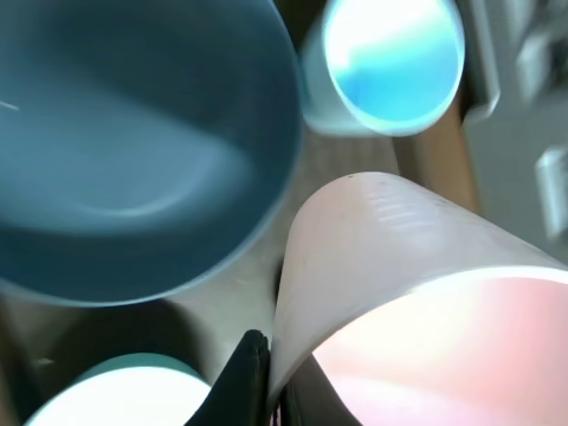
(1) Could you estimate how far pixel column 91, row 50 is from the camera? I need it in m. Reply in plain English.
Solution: Measured from the camera, pixel column 91, row 50 is 0.219m away.
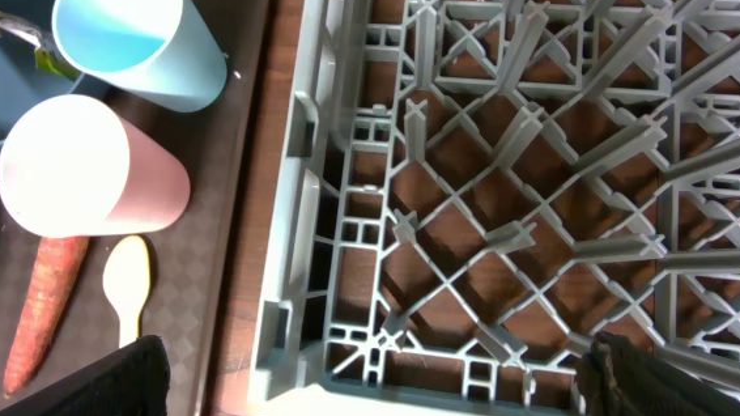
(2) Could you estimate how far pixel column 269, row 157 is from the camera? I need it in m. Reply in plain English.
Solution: Measured from the camera, pixel column 269, row 157 is 0.301m away.
